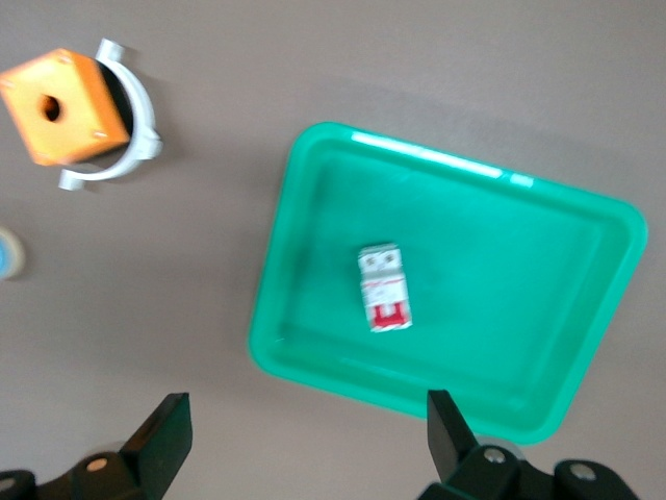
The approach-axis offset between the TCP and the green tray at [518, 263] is 23.6 cm.
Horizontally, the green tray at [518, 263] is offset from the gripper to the right.
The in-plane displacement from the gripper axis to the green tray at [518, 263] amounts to 19.4 cm right and 2.1 cm up.
